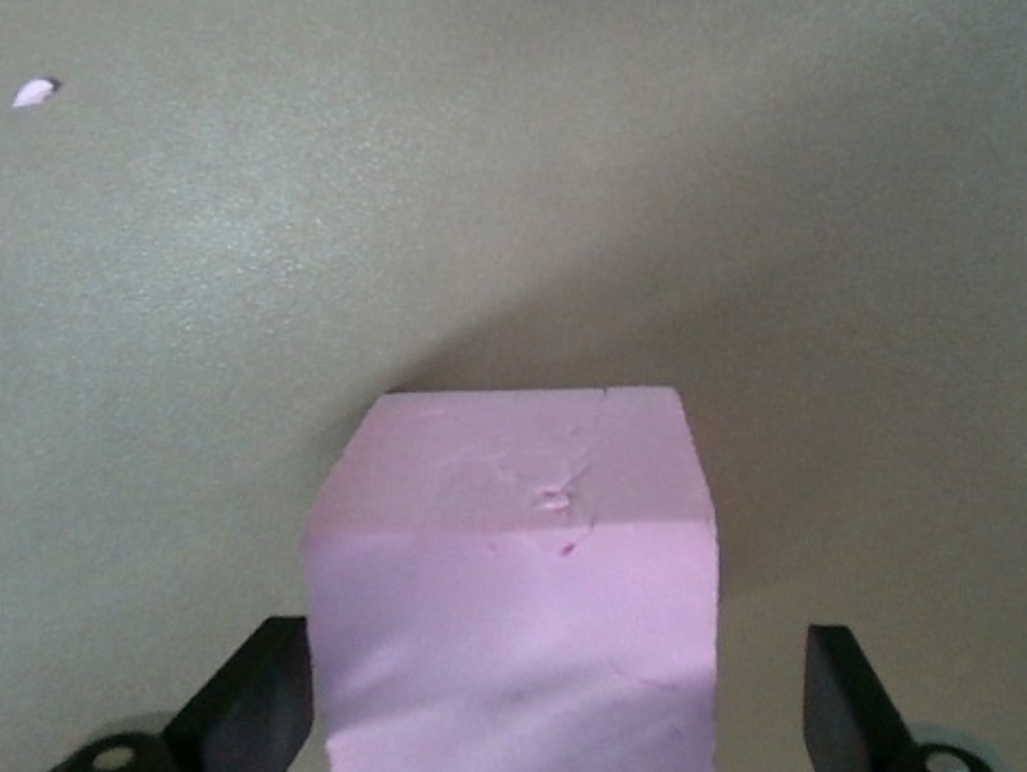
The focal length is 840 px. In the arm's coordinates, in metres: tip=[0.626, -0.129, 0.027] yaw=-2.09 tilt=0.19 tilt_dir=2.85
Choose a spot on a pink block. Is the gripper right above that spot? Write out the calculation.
Pink block: at (512, 545)
Going straight down, the gripper lands at: (560, 667)
Error right in the image: about -0.005 m
Error up in the image: about 0.042 m
Image right, in the arm's axes = (cos(yaw), sin(yaw)) = (cos(-2.09), sin(-2.09)) = (-0.496, -0.868)
Image up, in the arm's axes = (-sin(yaw), cos(yaw)) = (0.868, -0.496)
Move = error right * image right + error up * image up = -0.005 * (-0.496, -0.868) + 0.042 * (0.868, -0.496) = (0.039, -0.016) m
New position = tip + move = (0.626, -0.129) + (0.039, -0.016) = (0.665, -0.145) m
Distance to move = sqrt(0.039^2 + (-0.016)^2) = 0.042 m
Lined up (within 0.02 m)? 0.042 >= 0.02, so no
